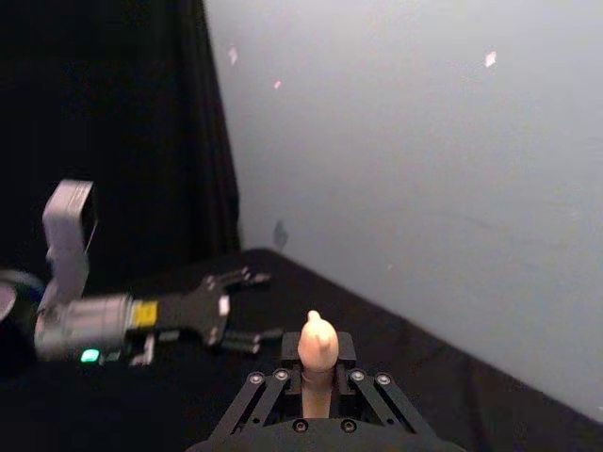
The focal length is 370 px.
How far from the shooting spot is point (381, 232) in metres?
0.58

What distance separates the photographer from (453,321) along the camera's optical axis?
50.1 centimetres

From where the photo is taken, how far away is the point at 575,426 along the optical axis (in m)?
0.36

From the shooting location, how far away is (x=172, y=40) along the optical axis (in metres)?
0.88

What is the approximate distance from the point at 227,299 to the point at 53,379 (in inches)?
11.68

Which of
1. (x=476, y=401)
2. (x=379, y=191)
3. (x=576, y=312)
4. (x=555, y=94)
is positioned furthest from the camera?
(x=379, y=191)

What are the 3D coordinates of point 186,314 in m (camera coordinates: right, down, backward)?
(-0.113, 0.088, -0.370)

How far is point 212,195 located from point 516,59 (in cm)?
75.8

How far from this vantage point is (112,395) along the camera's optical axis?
45.4 centimetres

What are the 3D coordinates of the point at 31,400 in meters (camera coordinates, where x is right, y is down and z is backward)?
(-0.326, 0.212, -0.448)

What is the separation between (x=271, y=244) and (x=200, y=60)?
1.576ft

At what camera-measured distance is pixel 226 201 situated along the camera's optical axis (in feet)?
3.27

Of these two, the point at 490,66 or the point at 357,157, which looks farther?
the point at 357,157

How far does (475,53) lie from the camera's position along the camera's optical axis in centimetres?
39.4

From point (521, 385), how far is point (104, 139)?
3.014ft

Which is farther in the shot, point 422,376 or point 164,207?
point 164,207

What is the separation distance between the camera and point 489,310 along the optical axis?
1.484 feet

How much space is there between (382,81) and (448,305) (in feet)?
1.05

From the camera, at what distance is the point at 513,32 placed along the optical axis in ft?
1.18

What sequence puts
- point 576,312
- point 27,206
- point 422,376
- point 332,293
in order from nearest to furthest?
1. point 576,312
2. point 422,376
3. point 332,293
4. point 27,206

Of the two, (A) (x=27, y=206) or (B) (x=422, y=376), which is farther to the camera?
(A) (x=27, y=206)

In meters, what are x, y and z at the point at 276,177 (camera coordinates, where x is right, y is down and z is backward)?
(-0.050, -0.107, -0.813)

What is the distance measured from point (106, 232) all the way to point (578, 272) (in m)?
0.93
